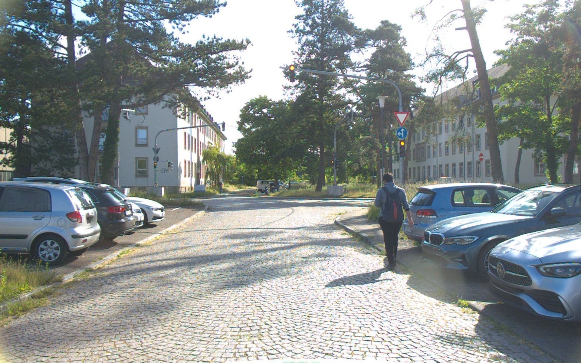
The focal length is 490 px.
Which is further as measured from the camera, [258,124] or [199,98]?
[258,124]

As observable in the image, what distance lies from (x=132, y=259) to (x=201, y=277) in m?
2.87

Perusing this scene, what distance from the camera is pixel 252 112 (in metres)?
66.7

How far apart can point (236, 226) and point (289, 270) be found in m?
8.77

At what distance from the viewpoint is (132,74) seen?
85.7 feet

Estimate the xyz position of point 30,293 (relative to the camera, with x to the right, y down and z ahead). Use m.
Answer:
(-3.79, 1.57, 6.98)

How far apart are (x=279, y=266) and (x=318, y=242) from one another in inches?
150

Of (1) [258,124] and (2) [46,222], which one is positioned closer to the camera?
(2) [46,222]

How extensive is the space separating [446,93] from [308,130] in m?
22.1

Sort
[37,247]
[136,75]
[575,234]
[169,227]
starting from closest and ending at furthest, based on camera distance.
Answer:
1. [575,234]
2. [37,247]
3. [169,227]
4. [136,75]

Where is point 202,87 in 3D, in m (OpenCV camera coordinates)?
(-5.09, -4.78, 26.85)

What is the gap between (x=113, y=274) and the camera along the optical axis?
8448mm

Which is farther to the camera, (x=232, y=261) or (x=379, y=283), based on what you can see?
(x=232, y=261)

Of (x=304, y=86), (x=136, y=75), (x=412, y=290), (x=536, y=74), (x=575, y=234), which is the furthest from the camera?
(x=304, y=86)

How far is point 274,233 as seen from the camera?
1458 cm

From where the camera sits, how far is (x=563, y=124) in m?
33.4

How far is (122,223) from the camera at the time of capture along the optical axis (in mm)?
11933

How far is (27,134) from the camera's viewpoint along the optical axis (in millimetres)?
48227

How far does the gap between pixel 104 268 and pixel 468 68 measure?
24.1 meters

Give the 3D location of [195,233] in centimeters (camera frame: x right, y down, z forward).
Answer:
(-312, 162, 1521)

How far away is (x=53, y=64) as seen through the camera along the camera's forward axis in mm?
26876

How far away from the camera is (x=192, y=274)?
8.26 metres

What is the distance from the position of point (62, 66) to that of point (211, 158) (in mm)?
49563
